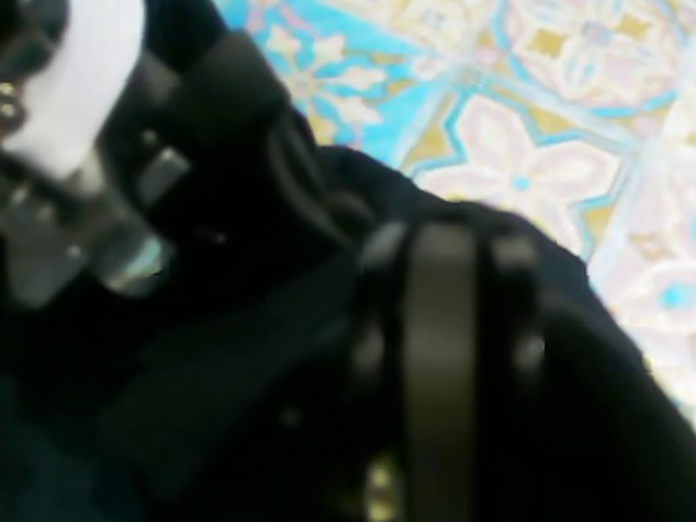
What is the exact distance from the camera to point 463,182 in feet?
1.02

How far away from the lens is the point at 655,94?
34.1 cm

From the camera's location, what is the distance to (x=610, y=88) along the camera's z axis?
34.0 cm

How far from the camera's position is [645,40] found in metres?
0.35

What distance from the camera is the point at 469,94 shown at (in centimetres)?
33.1

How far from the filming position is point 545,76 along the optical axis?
0.34 metres

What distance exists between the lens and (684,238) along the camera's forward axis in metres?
0.31
